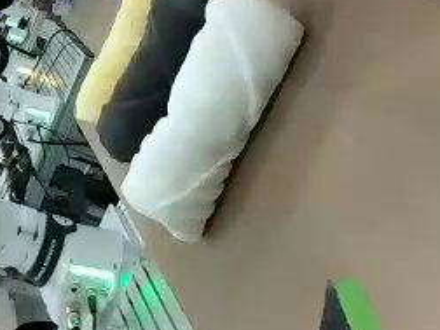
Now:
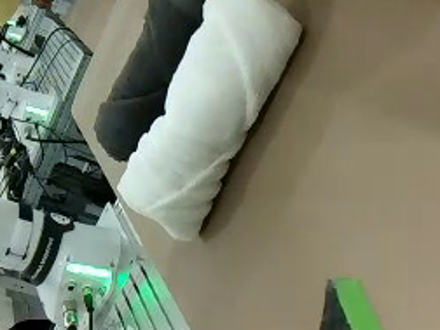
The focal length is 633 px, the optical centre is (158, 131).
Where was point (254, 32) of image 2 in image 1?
[256, 33]
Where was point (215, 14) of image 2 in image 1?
[217, 16]
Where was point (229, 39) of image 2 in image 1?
[232, 40]
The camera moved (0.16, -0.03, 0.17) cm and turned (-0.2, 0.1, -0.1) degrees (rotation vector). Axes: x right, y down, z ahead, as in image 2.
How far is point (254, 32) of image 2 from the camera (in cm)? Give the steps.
In image 1: (256, 33)
Lens distortion: small
Without the rotation = (256, 33) rotated by (0.2, -0.1, 0.1) degrees = (255, 31)
Shift in x = 255 - 254 = 1 px, too small to triangulate
Depth by eye ≈ 49.2 cm
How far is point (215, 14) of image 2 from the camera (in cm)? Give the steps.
In image 1: (217, 16)
Lens distortion: small
Without the rotation = (217, 16) rotated by (0.2, -0.1, 0.1) degrees = (216, 14)
Shift in x = 216 - 215 = 1 px, too small to triangulate
Depth by eye ≈ 51.5 cm
